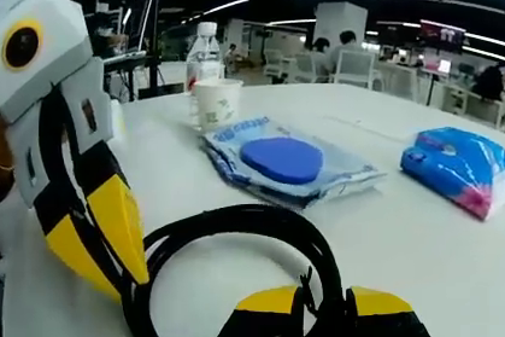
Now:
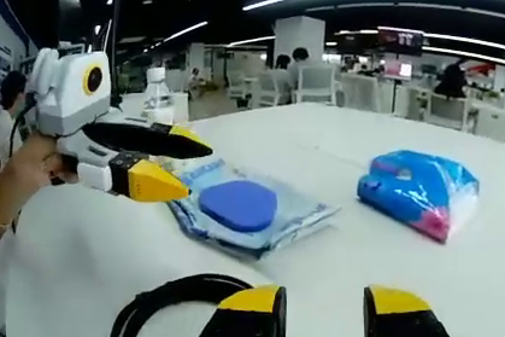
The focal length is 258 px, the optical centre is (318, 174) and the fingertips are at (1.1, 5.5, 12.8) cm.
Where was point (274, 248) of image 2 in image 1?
[323, 196]
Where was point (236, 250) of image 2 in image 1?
[280, 198]
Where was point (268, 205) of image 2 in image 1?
[313, 162]
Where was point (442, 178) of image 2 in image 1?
[486, 157]
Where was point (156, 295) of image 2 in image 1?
[190, 224]
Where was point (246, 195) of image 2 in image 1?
[290, 150]
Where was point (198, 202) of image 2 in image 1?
[239, 152]
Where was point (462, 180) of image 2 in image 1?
[504, 163]
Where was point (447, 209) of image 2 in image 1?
[490, 186]
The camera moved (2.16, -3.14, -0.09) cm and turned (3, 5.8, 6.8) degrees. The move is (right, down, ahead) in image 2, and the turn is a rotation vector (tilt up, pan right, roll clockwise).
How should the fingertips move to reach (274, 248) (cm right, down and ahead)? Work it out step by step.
Match in image 1: (323, 196)
Lens distortion: small
Without the rotation = (323, 196) rotated by (-3, -5.8, -6.8) degrees = (300, 211)
Shift in y = 211 − 248 = -37 px
Pixels from centre = 211 − 174 = 37 px
Depth = (focal length × move down − pixels from centre × move ahead) / shift = (258 × (-3.14) − 37 × (-0.09)) / (-37) = (-810.12 − (-3.33)) / (-37) = -806.79 / (-37) = 21.8 cm
Right of the camera ≈ -3.9 cm
Down from the camera ≈ 6.5 cm
Offset = (right, down, depth) − fingertips = (-3.9, 6.5, 21.8) − (1.1, 5.5, 12.8) = (-5.0, 1.0, 9.0) cm
Is that point where the fingertips would close? no
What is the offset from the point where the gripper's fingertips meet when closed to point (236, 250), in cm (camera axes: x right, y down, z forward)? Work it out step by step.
Match in image 1: (280, 198)
Lens distortion: too large to triangulate
Depth ≈ 21.8 cm
Right of the camera ≈ -7.5 cm
Down from the camera ≈ 6.9 cm
Offset = (right, down, depth) − fingertips = (-7.5, 6.9, 21.8) − (1.1, 5.5, 12.8) = (-8.6, 1.4, 9.0) cm
Is that point where the fingertips would close? no
